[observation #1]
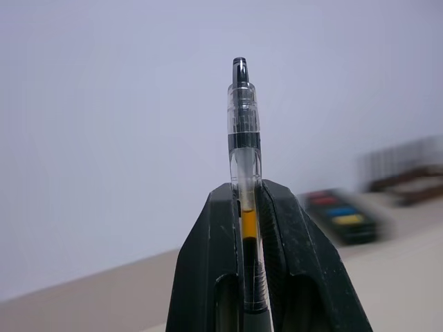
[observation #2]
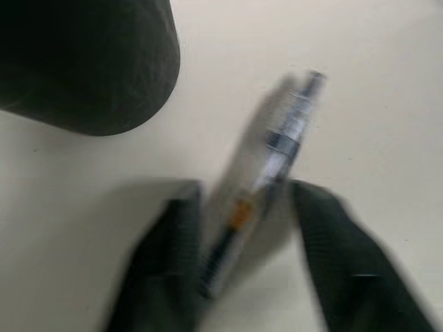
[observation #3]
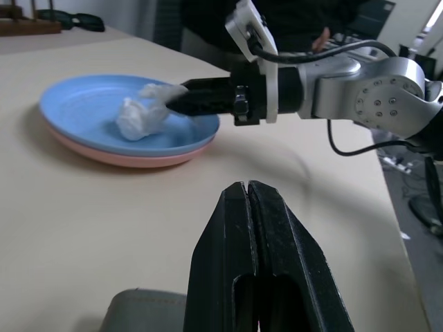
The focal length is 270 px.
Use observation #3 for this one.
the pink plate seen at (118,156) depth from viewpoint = 24.7 centimetres.
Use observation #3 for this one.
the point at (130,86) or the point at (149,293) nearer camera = The point at (149,293).
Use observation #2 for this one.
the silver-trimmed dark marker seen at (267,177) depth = 10.1 centimetres.
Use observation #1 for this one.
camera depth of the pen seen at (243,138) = 10.0 centimetres.
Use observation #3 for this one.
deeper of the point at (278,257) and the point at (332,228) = The point at (332,228).
